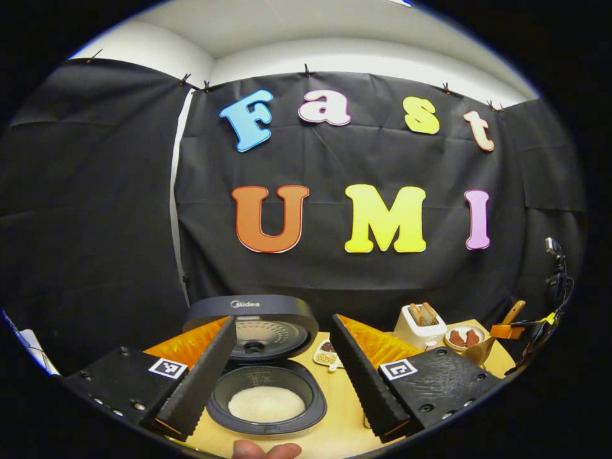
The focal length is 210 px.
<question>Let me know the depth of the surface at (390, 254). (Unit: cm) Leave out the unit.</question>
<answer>76.8</answer>
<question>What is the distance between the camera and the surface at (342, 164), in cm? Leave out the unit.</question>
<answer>77.5</answer>
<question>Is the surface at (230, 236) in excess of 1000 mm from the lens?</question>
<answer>no</answer>
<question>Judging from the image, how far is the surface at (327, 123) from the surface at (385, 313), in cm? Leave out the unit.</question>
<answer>94.9</answer>
